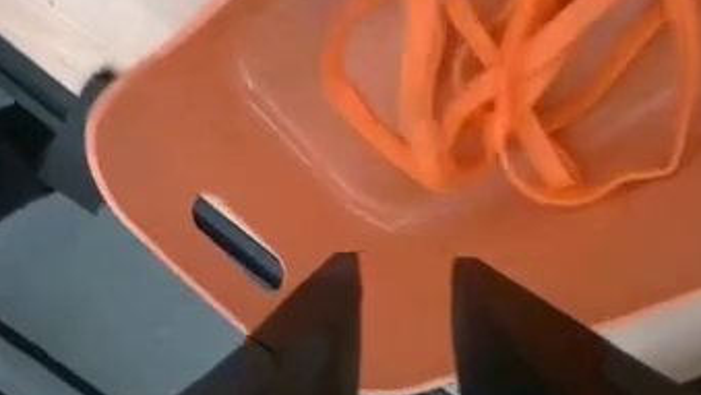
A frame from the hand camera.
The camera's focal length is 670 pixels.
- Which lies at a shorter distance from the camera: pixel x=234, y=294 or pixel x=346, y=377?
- Pixel x=346, y=377
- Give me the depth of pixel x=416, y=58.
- 0.171 metres
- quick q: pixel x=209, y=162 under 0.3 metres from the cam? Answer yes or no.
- Yes
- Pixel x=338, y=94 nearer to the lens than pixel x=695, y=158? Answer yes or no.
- No
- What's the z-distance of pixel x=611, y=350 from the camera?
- 0.074 metres
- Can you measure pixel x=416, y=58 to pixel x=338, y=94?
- 0.026 metres
